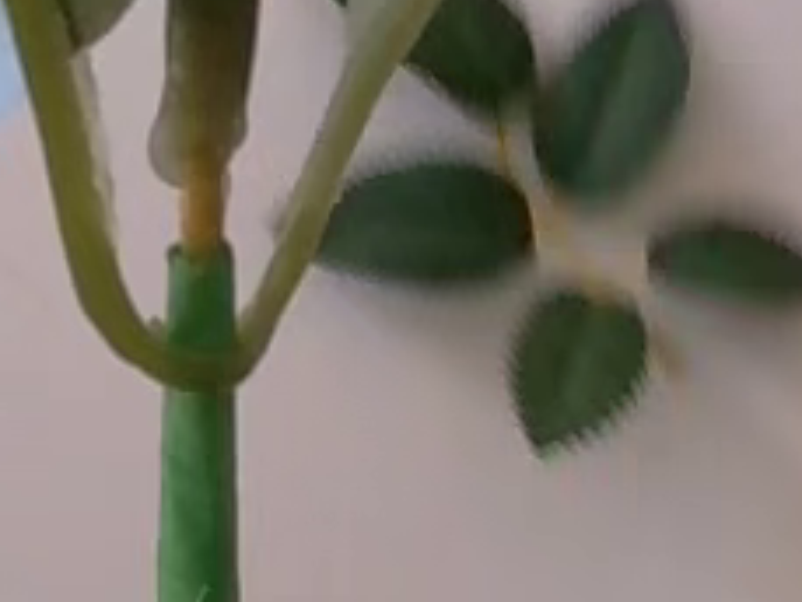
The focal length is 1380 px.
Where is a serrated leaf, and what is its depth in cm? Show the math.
Location: (569, 362)
Edge pixels: (579, 292), (579, 439)
Size in the image = 439 - 292 = 147 px
True size ≈ 3.4 cm
Distance from the camera = focal length * true size / size in the image = 1380 * 3.4 / 147 = 31.9 cm
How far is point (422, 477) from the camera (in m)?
0.318
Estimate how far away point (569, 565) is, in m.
0.315
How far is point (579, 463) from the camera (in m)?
0.317
